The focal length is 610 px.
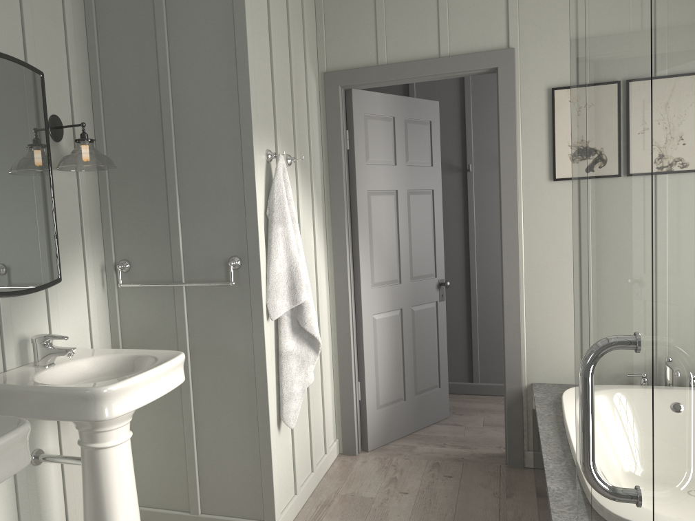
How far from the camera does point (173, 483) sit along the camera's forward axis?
271 cm

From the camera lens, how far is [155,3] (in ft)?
8.27

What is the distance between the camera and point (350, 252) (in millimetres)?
3492

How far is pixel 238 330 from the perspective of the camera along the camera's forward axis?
2562 millimetres

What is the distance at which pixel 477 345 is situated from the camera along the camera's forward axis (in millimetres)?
4623

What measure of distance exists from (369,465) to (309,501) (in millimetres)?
519

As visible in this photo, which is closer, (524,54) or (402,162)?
(524,54)

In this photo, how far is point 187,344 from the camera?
2.62m

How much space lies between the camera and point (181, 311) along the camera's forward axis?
261 centimetres

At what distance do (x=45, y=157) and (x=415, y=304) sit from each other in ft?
7.67

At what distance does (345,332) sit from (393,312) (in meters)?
0.39

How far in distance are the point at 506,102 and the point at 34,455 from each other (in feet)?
8.86

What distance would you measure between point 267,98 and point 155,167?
572mm

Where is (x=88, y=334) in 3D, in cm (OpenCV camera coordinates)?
(-112, 32, 256)

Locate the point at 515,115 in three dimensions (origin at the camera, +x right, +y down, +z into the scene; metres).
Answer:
(0.85, -0.73, 3.18)

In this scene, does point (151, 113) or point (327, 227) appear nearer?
point (151, 113)

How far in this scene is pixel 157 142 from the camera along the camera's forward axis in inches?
102

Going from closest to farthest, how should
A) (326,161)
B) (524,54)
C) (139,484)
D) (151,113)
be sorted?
1. (151,113)
2. (139,484)
3. (524,54)
4. (326,161)

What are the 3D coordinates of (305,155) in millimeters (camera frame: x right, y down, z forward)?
(-220, -542, 3153)

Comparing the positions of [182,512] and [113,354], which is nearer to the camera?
[113,354]

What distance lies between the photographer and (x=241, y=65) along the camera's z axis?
246cm

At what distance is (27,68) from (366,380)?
92.5 inches

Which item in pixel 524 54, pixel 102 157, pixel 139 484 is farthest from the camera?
pixel 524 54
